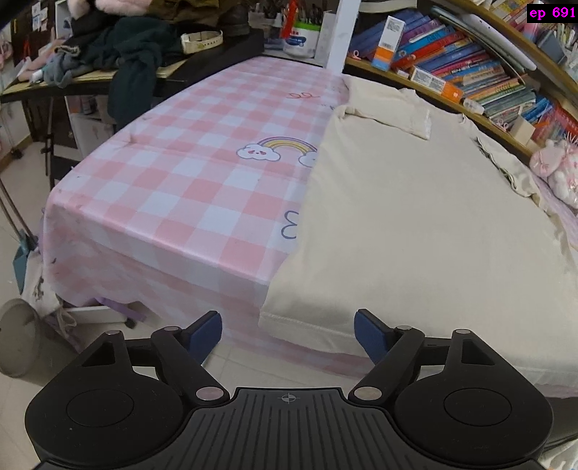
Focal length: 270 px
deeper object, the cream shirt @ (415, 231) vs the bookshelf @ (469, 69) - The bookshelf.
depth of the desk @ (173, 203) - 7.5in.
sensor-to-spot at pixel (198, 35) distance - 15.6in.
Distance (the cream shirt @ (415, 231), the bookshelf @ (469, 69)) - 24.8in.
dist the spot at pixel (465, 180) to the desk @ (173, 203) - 14.2in.
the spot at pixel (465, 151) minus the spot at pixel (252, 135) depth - 4.5in.
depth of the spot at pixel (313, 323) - 6.5in.
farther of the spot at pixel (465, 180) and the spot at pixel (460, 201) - The spot at pixel (465, 180).
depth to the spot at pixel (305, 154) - 10.3in.
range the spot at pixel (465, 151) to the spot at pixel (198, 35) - 22.1in.
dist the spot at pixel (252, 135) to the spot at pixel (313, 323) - 8.0in.
